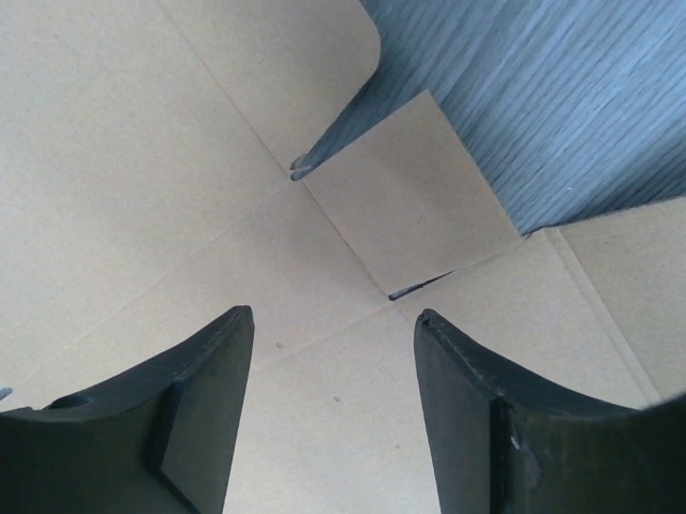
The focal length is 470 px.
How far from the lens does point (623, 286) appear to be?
0.152m

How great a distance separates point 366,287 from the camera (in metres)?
0.180

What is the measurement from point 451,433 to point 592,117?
3.89 inches

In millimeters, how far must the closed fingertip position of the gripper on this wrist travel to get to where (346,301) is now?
37

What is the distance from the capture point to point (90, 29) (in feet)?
0.545

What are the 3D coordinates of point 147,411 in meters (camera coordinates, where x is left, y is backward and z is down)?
(0.030, -0.070, 0.024)

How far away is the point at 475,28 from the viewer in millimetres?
133

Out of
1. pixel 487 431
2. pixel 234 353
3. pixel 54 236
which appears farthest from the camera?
pixel 54 236

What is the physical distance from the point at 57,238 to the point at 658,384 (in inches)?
10.18

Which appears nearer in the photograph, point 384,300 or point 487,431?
point 487,431

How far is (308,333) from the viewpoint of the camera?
7.79 inches

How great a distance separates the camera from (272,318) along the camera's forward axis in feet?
0.656

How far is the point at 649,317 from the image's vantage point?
0.504 feet

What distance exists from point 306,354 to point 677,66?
163 millimetres

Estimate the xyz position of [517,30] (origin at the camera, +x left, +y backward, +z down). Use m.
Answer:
(-0.049, -0.131, -0.064)

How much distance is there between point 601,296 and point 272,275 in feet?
0.397

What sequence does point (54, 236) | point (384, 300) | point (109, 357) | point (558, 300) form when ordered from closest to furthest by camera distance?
point (558, 300)
point (384, 300)
point (54, 236)
point (109, 357)

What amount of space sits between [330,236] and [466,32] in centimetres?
8.1

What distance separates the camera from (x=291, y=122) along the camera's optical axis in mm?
160

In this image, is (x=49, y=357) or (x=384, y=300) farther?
(x=49, y=357)

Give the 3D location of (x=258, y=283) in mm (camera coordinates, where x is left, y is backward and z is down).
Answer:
(35, -194, 11)

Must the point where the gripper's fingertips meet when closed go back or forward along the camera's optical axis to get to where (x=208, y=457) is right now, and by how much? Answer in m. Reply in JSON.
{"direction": "back", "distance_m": 0.049}

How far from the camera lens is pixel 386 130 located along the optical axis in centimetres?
15.2

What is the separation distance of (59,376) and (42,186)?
0.122m

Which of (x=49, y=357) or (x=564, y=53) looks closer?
(x=564, y=53)

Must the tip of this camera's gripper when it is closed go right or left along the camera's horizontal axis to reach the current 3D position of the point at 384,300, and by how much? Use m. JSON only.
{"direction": "right", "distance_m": 0.020}

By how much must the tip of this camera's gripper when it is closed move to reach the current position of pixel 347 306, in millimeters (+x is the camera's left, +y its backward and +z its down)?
(-6, -37, 0)
